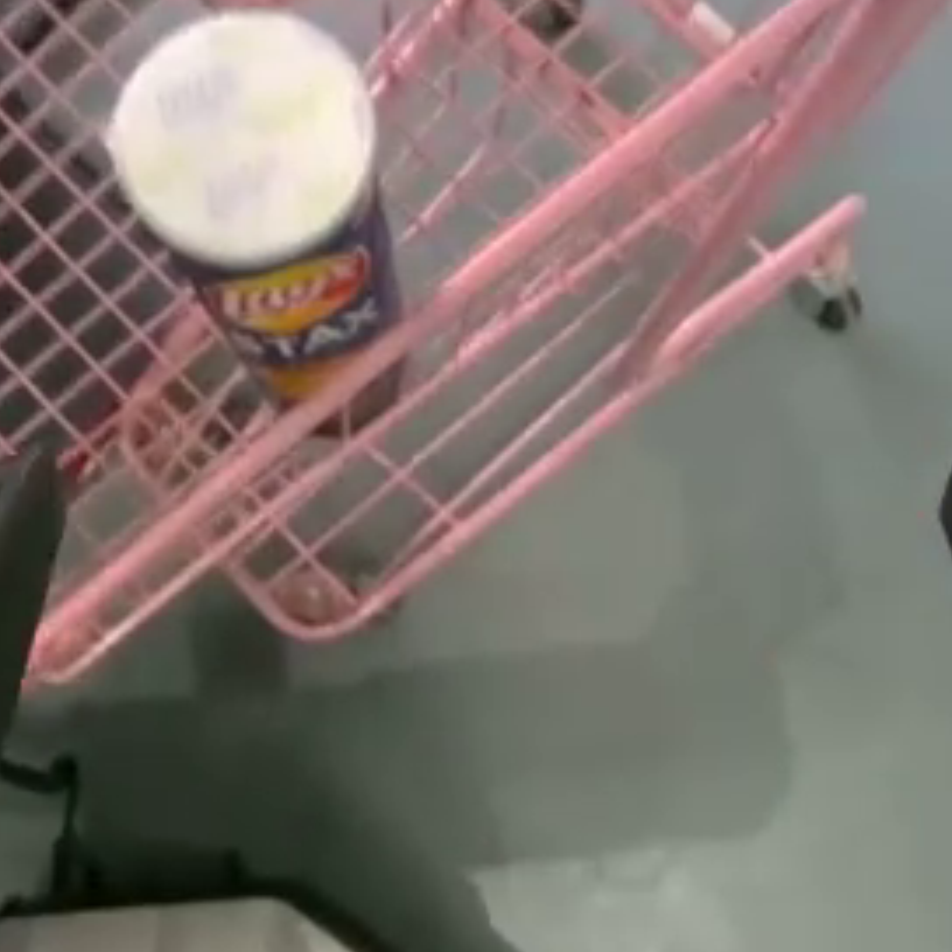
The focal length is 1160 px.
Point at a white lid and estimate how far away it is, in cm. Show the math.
Position in the image: (239, 138)
Edges: (132, 195), (363, 79)
Size in the image = √((363 - 132)² + (195 - 79)²) = 258 px
Real size ≈ 7.0 cm
Depth = focal length × real size / size in the image = 1160 × 7.0 / 258 = 31.5 cm
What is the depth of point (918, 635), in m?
1.085
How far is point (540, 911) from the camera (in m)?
1.115
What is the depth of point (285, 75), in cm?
31.0
